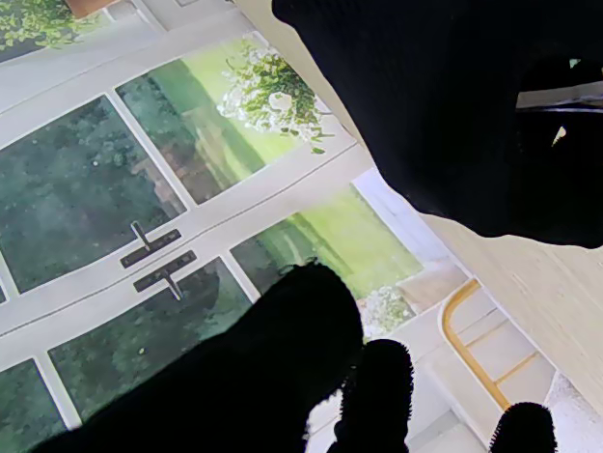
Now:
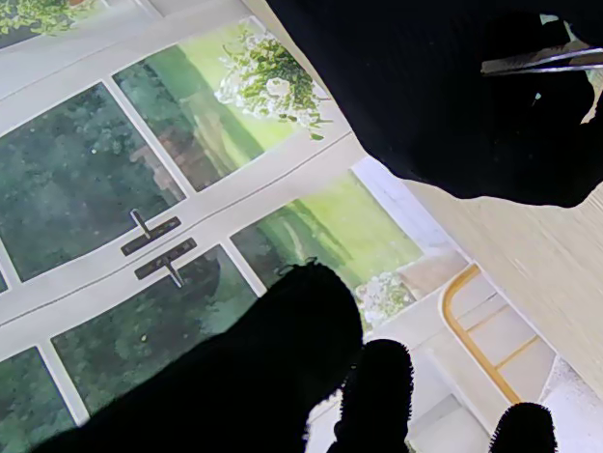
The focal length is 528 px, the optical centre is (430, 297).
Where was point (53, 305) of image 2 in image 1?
[51, 317]
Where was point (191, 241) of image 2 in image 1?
[191, 254]
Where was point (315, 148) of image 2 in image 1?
[316, 161]
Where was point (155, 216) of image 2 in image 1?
[156, 229]
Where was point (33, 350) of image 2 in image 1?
[29, 362]
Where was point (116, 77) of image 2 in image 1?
[119, 90]
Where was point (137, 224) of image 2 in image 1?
[137, 236]
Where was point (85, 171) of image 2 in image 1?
[86, 183]
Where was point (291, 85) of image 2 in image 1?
[293, 99]
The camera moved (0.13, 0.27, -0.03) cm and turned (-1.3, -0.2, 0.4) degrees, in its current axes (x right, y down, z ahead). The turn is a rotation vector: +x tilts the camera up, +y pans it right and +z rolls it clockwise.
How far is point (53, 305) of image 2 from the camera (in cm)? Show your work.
Same point in image 1: (51, 317)
Lens distortion: small
With the camera's turn undone = (51, 317) rotated by (1.3, 0.2, -0.4) degrees = (54, 308)
Disparity in y = 308 - 305 = 3 px, too small to triangulate
Depth by eye ≈ 63.6 cm
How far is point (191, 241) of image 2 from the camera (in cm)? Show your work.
Same point in image 1: (191, 254)
Lens distortion: small
With the camera's turn undone = (191, 254) rotated by (1.3, 0.2, -0.4) degrees = (192, 244)
Disparity in y = 244 - 241 = 3 px, too small to triangulate
Depth by eye ≈ 66.4 cm
